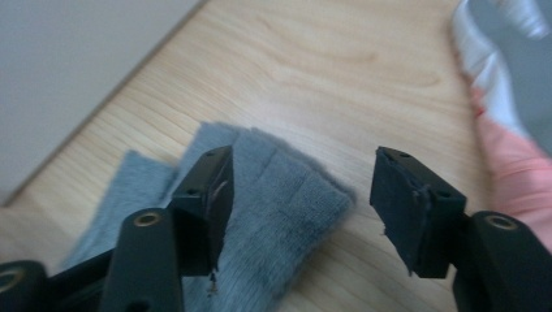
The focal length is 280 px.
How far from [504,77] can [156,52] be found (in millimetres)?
225

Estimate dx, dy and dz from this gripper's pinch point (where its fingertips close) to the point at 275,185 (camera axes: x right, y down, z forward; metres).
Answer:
(-0.009, 0.009, 0.033)

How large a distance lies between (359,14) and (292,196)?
15.3 cm

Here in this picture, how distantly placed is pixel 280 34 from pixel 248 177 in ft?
0.39

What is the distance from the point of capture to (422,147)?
0.16m

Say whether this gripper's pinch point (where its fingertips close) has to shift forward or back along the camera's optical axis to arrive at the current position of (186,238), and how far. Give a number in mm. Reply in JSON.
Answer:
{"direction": "back", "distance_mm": 41}

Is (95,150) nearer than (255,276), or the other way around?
(255,276)

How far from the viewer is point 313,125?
0.568 feet

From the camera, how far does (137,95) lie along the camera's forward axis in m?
0.21

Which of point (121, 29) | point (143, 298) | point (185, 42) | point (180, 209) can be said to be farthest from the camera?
point (185, 42)

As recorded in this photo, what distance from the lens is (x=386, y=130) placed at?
164 millimetres

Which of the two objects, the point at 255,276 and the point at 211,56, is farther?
the point at 211,56

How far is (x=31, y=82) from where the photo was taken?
0.528 ft

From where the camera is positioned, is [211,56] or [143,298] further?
[211,56]

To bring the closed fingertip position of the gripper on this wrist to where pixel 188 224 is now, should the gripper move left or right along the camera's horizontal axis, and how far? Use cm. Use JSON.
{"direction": "left", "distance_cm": 3.0}

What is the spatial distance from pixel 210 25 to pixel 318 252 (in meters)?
0.19

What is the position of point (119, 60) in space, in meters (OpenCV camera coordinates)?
(-0.111, -0.067, 0.199)

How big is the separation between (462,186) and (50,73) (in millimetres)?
239

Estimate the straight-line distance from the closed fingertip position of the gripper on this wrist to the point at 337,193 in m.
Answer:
0.03

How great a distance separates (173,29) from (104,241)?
165 mm

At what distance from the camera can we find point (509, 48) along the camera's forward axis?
5.59 inches

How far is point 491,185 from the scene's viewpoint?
5.58 inches

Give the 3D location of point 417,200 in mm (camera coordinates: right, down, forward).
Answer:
(37, 12, 74)

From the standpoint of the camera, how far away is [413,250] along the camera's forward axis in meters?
0.08

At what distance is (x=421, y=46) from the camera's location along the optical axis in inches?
7.36

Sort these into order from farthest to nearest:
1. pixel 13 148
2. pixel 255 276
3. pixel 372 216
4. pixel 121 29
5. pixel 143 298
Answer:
pixel 121 29 → pixel 13 148 → pixel 372 216 → pixel 255 276 → pixel 143 298

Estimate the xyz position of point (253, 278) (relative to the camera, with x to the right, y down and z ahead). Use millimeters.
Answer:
(-10, 54, 123)
